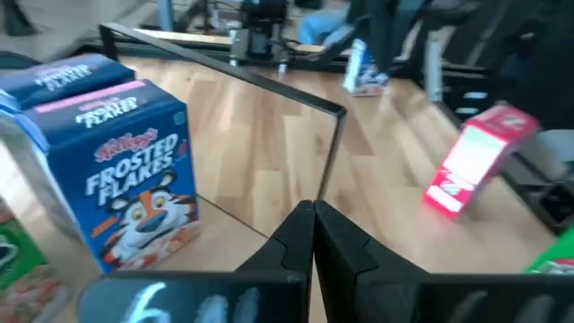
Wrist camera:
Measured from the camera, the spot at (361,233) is 3.0 in away.
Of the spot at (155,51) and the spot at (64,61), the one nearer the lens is the spot at (64,61).
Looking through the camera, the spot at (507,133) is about 11.2 in away.
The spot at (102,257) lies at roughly 6.8 in from the camera.
